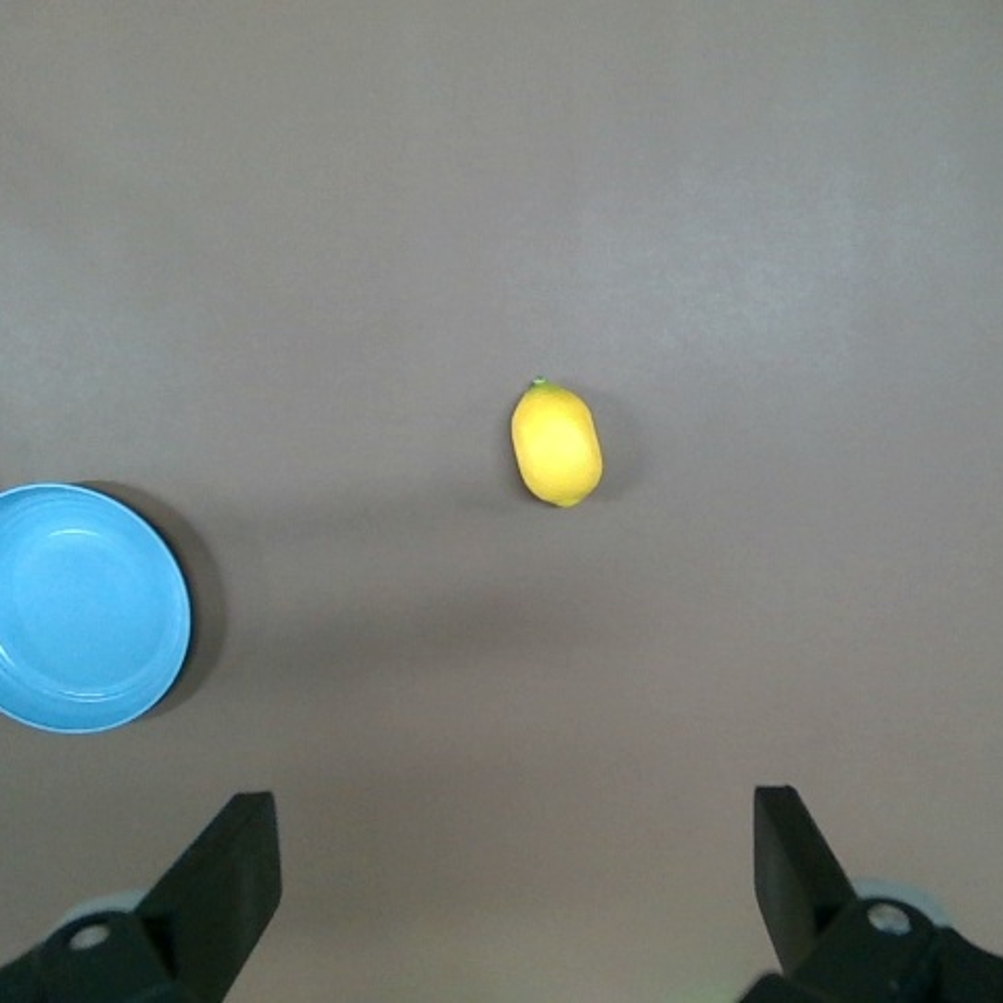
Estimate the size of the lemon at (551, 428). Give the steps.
Actual size ≈ 9.3 cm
Edges: (539, 378), (571, 504)
Apparent size = √((571 - 539)² + (504 - 378)²) = 130 px
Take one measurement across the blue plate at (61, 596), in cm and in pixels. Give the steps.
Actual size ≈ 19.6 cm
Edges: (61, 485), (61, 730)
Apparent size = 730 - 485 = 245 px
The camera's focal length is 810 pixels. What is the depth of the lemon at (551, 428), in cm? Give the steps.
Depth = focal length · actual size / apparent size = 810 · 9.3 / 130 = 57.9 cm
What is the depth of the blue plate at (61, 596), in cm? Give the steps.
Depth = focal length · actual size / apparent size = 810 · 19.6 / 245 = 64.8 cm
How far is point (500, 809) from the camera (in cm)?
66.0
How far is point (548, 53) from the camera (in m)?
0.567
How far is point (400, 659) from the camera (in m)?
0.642
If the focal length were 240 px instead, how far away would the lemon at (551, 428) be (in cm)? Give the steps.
Depth = focal length · actual size / apparent size = 240 · 9.3 / 130 = 17.2 cm
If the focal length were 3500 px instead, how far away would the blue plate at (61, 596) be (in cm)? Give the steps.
Depth = focal length · actual size / apparent size = 3500 · 19.6 / 245 = 280.0 cm
